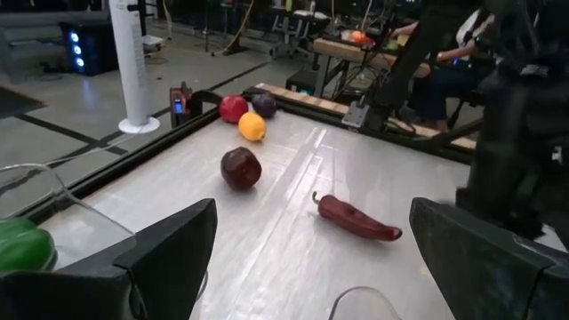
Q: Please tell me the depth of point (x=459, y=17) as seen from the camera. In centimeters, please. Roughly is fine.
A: 45
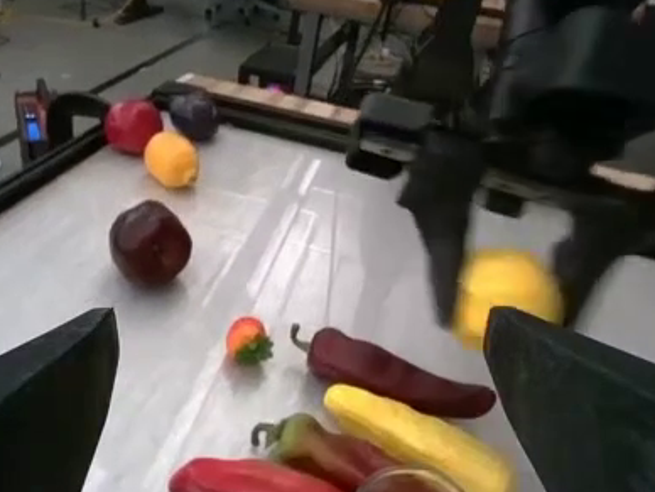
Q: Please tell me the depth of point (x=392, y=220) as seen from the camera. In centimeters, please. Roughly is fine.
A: 62
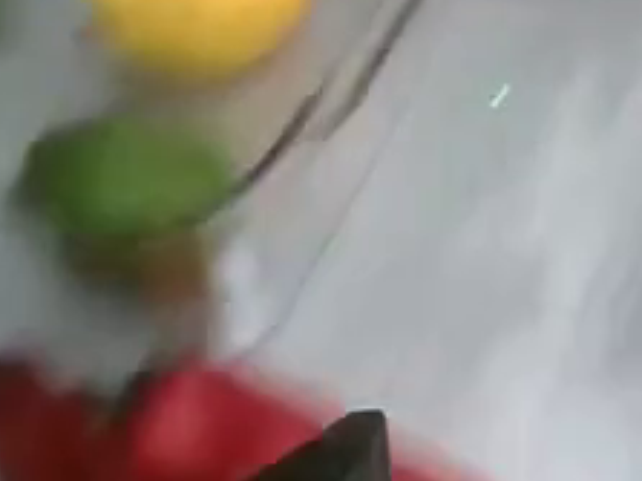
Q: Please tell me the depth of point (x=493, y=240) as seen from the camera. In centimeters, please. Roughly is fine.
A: 29
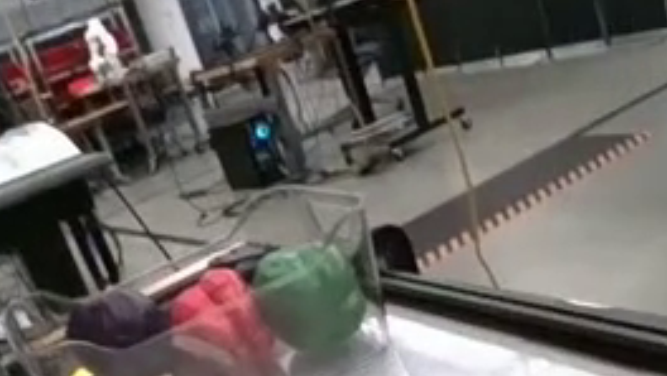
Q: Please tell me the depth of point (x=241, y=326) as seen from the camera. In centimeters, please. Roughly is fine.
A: 54
